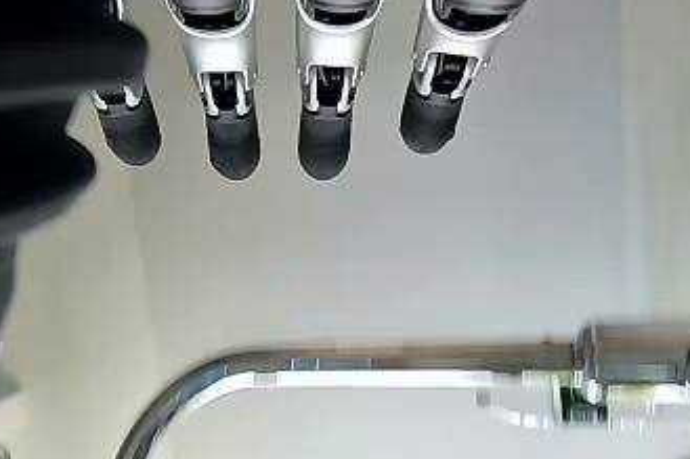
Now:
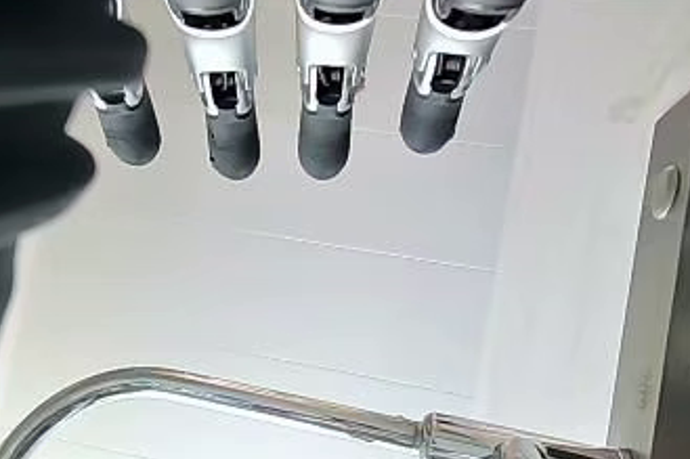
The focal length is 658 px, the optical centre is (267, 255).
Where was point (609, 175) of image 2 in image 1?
out of view
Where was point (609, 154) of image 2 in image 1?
out of view
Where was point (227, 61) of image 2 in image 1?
on the gripper
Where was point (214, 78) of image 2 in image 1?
on the gripper
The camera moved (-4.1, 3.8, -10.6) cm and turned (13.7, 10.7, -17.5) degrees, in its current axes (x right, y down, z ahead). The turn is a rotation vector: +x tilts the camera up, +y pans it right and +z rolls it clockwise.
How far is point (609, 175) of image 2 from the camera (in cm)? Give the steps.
In image 1: out of view, so can't triangulate
Depth ≈ 60.1 cm
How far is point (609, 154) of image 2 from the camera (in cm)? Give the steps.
In image 1: out of view, so can't triangulate
Depth ≈ 60.9 cm
